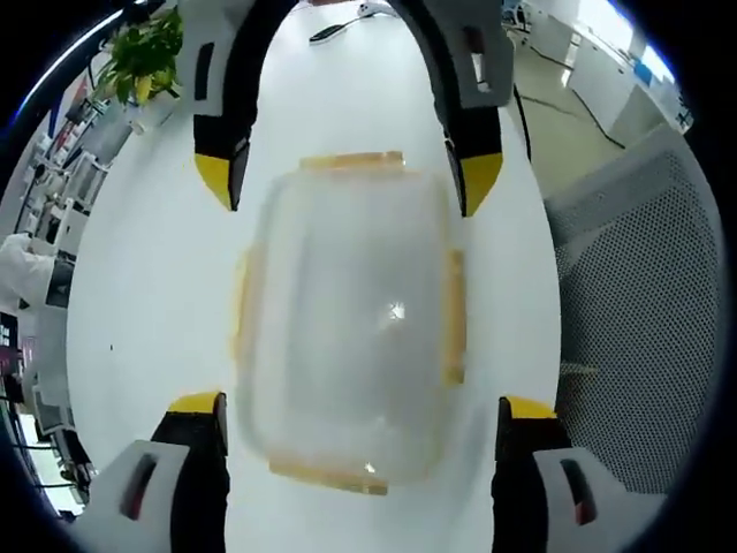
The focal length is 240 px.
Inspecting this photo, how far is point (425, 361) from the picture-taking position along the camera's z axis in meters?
0.169

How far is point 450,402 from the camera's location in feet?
0.520

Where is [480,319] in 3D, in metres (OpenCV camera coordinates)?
(0.087, 0.027, 0.169)

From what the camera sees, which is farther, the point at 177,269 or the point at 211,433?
the point at 177,269

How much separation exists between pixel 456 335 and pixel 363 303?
0.075 m

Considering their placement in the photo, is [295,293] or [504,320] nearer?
[504,320]

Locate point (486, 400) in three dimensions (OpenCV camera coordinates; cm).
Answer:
(9.1, 8.8, 15.4)

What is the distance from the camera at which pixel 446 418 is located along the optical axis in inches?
6.13

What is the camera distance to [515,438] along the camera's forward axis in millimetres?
61

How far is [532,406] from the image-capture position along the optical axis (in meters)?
0.077

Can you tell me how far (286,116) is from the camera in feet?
0.853

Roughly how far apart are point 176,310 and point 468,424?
0.312m

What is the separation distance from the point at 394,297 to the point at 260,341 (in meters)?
0.119

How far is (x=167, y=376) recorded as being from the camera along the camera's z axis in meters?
0.202

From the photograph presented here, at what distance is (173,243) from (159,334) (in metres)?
0.118

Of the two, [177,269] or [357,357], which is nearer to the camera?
[357,357]

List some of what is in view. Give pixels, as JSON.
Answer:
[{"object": "white table", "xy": [150, 288]}, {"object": "plant", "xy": [144, 58]}]

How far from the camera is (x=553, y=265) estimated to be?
167 mm
